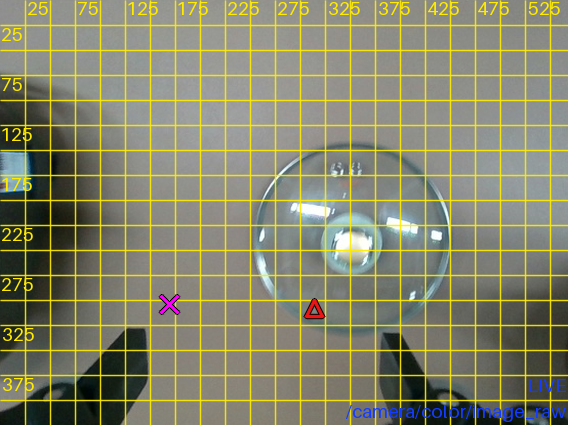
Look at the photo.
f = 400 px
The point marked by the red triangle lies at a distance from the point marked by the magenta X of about nineteen centimetres.
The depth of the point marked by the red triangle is fifty-one centimetres.
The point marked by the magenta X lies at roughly fifty-three centimetres from the camera.
